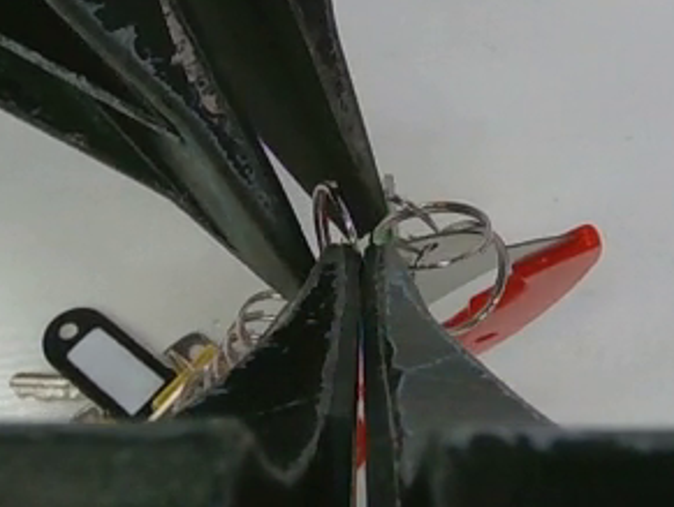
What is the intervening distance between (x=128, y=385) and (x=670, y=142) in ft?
0.751

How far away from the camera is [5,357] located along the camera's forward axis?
0.950 feet

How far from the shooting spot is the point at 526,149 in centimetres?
34.8

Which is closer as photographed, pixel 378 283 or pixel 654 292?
pixel 378 283

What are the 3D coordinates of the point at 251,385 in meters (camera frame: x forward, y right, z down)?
(0.089, -0.008, 0.012)

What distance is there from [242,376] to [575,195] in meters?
0.273

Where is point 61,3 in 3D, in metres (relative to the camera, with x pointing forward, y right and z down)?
(0.110, -0.034, -0.031)

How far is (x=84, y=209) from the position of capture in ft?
1.020

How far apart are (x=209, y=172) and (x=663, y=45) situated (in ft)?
0.987

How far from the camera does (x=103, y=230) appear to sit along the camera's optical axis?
30.9 cm

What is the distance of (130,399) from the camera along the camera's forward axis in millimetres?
291

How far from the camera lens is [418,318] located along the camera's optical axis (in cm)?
10.9

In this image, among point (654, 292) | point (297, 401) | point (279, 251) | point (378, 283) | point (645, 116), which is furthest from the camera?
point (645, 116)

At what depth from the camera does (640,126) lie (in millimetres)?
360

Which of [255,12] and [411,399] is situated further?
[255,12]

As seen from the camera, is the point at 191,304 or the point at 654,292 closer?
the point at 191,304

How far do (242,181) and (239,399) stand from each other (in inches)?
2.24

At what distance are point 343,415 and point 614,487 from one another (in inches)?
1.98

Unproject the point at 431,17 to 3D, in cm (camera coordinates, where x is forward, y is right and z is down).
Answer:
(36.4, 3.9, -9.7)

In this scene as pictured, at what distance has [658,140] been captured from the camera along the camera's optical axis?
0.359m

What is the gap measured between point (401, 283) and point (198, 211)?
4.7 centimetres

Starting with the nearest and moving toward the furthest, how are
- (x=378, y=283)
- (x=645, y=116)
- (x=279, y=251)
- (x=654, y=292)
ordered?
(x=378, y=283) → (x=279, y=251) → (x=654, y=292) → (x=645, y=116)

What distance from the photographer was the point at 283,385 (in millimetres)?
89
